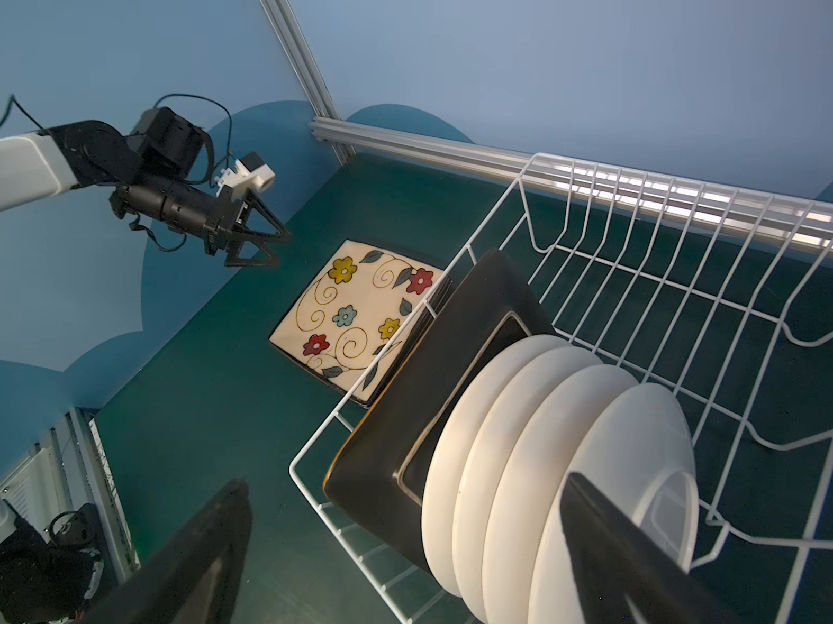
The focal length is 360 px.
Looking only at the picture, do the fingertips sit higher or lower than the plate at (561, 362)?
Lower.
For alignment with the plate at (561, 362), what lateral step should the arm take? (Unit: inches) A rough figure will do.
4 inches to the right.
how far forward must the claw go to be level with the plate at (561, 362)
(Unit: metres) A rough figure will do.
0.14 metres.
